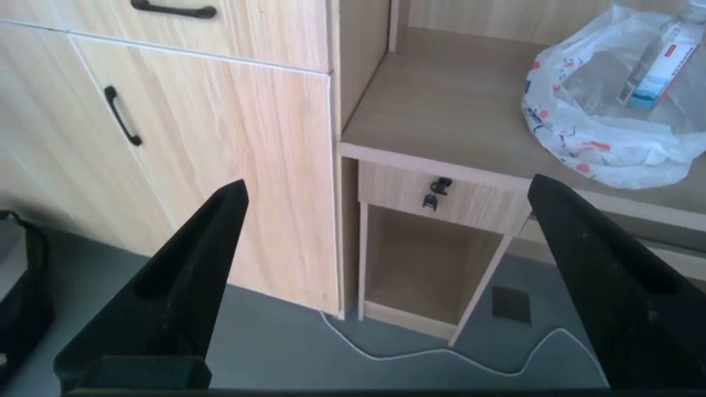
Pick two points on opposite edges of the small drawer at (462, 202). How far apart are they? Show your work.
True size ≈ 28.6 cm
Edge pixels: (359, 183), (529, 215)
Size in the image = √((529 - 359)² + (215 - 183)²) = 173 px
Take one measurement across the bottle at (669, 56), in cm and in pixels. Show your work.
True size ≈ 5.3 cm
Edge pixels: (651, 43), (682, 66)
Size in the image = √((682 - 651)² + (66 - 43)²) = 39 px
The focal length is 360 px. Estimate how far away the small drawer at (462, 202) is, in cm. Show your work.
Depth = focal length × true size / size in the image = 360 × 28.6 / 173 = 59.5 cm
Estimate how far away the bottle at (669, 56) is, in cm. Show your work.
Depth = focal length × true size / size in the image = 360 × 5.3 / 39 = 48.9 cm
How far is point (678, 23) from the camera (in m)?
0.498
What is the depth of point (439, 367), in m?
1.003
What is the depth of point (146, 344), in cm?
7.1
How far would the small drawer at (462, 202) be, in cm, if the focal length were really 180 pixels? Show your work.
Depth = focal length × true size / size in the image = 180 × 28.6 / 173 = 29.8 cm
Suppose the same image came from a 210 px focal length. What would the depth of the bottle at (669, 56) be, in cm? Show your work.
Depth = focal length × true size / size in the image = 210 × 5.3 / 39 = 28.5 cm
